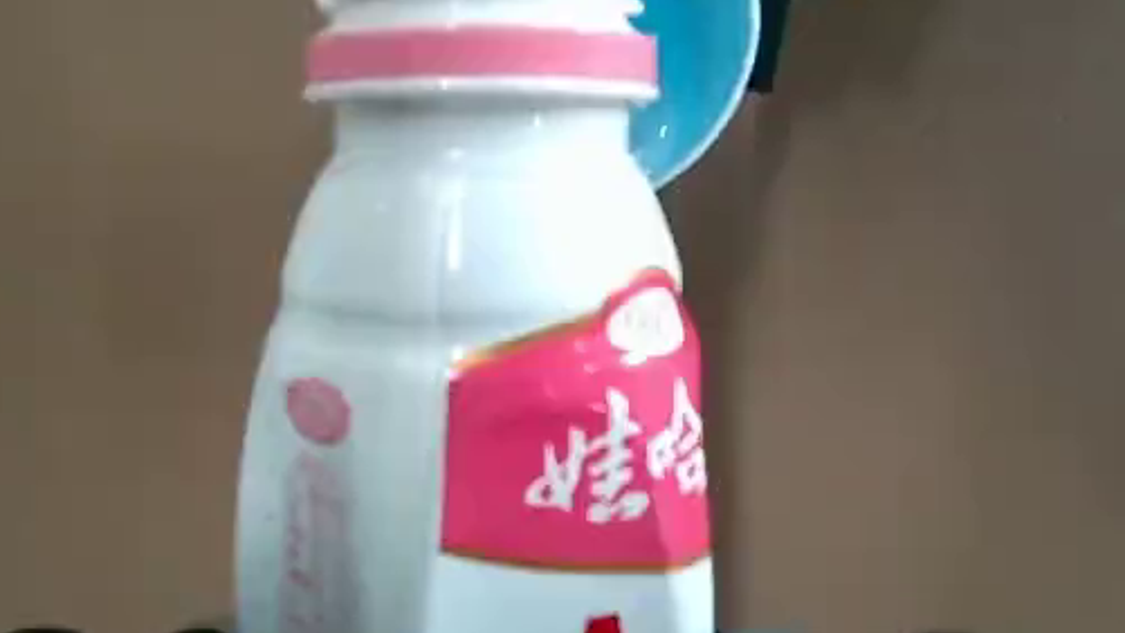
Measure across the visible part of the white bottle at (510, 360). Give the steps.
Actual size ≈ 4.6 cm
Endpoints: (263, 360), (697, 360)
Apparent size = 697 - 263 = 434 px
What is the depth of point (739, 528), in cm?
23.9
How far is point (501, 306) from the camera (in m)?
0.083
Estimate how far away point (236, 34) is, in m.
0.259
